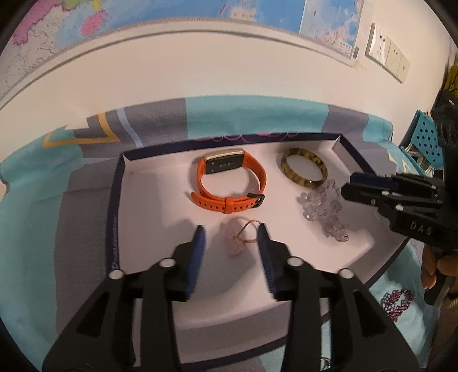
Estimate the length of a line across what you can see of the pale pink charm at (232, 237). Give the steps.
Real size ≈ 1.6 cm
Endpoints: (225, 237), (244, 237)
Apparent size = 244 - 225 = 19 px
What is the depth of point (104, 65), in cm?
13.8
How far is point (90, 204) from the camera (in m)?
0.14
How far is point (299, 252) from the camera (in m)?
0.14
